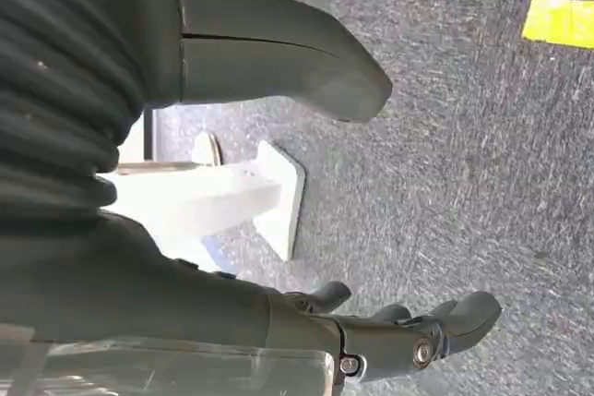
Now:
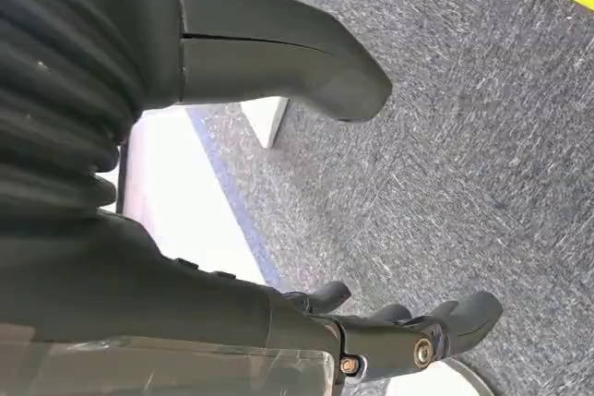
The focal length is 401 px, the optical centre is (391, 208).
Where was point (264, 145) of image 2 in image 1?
[284, 258]
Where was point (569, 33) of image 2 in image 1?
[557, 72]
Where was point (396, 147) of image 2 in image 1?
[416, 225]
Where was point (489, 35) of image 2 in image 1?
[479, 96]
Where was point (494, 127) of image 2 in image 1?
[511, 178]
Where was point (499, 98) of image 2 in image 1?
[507, 149]
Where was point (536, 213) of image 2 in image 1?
[583, 252]
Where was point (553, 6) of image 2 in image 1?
[533, 53]
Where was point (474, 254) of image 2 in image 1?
[528, 314]
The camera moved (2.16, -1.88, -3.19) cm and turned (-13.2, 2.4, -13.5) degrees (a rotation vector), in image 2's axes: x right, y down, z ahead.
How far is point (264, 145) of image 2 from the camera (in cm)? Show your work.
In image 1: (284, 258)
Lens distortion: small
Without the rotation = (284, 258) rotated by (13.2, -2.4, 13.5) degrees = (267, 137)
Parallax in y = 137 - 145 = -8 px, too small to triangulate
Depth: about 129.7 cm
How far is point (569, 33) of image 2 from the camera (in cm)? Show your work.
In image 1: (557, 72)
Lens distortion: small
Without the rotation = (557, 72) rotated by (13.2, -2.4, 13.5) degrees = (594, 10)
Parallax in x = 594 - 569 = 25 px
Pixels from centre = 594 - 391 = 203 px
Depth = (focal length * move right - pixels from centre * move ahead) / parallax = (401 * 2.16 - 203 * (-3.19)) / 25 = (866.16 - (-647.57)) / 25 = 1513.73 / 25 = 60.5 cm
